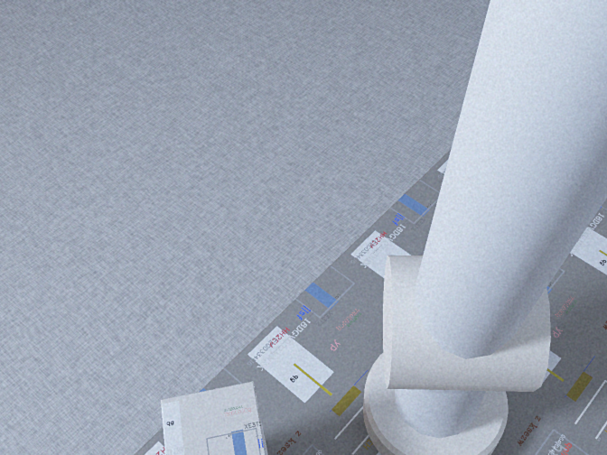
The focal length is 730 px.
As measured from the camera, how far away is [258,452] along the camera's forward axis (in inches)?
19.80

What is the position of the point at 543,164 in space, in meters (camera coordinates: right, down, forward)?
(0.091, -0.024, 0.275)

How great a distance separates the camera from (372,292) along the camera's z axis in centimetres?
73.7

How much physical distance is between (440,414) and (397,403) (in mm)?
54

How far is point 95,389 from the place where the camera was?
1.546 metres

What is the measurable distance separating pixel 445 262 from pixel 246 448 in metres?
0.213

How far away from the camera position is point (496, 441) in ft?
2.005

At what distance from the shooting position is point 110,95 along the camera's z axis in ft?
6.780

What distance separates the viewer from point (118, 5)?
7.551ft

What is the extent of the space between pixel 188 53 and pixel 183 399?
1773 mm

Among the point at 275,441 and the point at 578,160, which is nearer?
the point at 578,160

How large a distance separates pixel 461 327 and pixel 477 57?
0.200m

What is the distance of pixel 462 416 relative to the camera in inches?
22.80

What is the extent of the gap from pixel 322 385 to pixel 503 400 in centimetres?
16.4

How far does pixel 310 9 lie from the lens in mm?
2269

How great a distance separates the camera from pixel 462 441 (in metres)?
0.610

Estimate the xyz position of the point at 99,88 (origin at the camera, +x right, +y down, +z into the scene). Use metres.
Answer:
(-0.580, -0.397, 2.085)

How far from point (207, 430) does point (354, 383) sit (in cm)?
20.3

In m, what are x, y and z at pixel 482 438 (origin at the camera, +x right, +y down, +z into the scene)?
(0.151, 0.178, 0.610)
